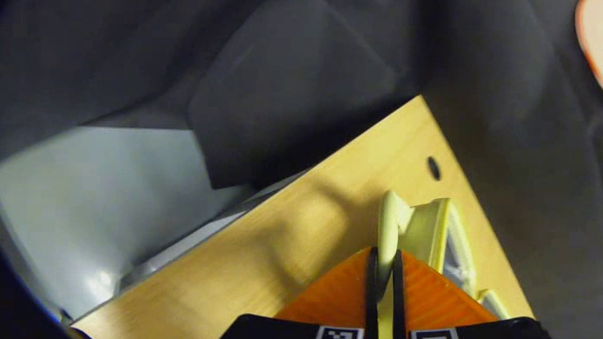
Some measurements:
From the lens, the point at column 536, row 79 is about 38.3 centimetres away.
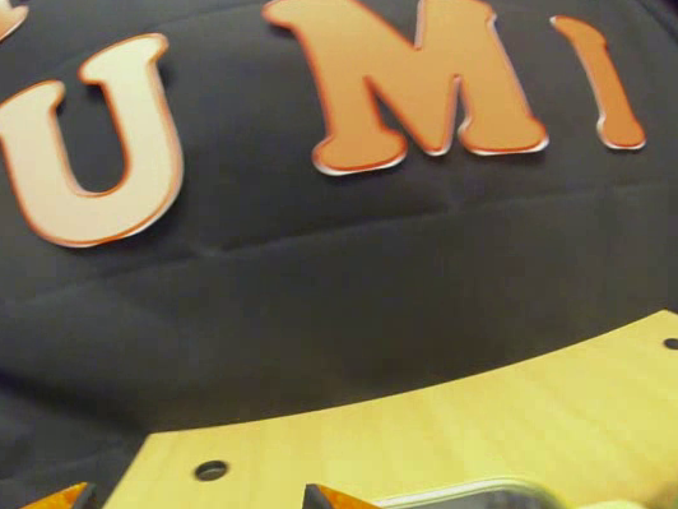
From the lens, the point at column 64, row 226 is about 49.7 centimetres away.
